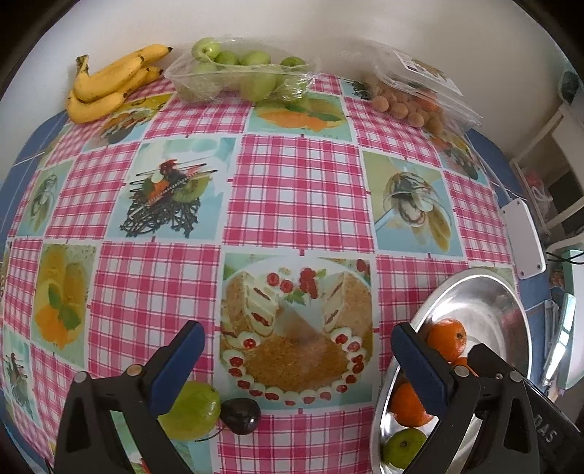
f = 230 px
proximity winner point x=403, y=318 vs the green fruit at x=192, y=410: The green fruit at x=192, y=410.
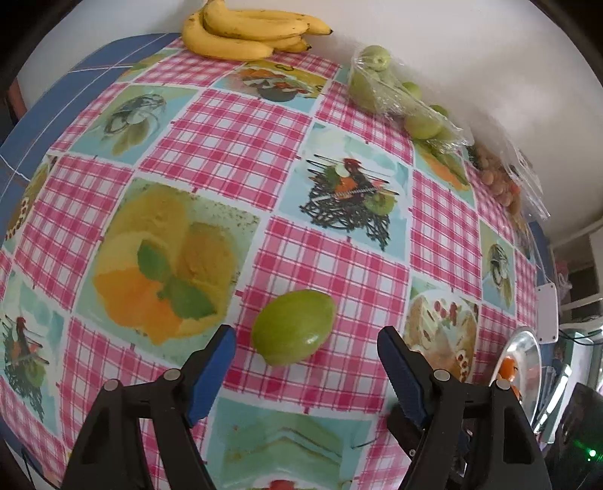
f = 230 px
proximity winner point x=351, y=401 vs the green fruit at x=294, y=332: The green fruit at x=294, y=332.
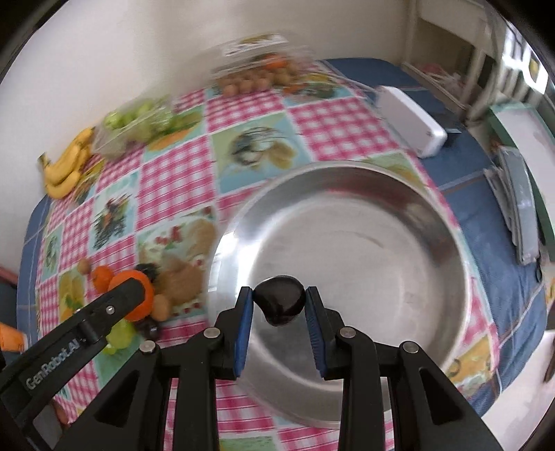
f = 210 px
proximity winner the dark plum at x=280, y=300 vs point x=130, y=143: The dark plum at x=280, y=300.
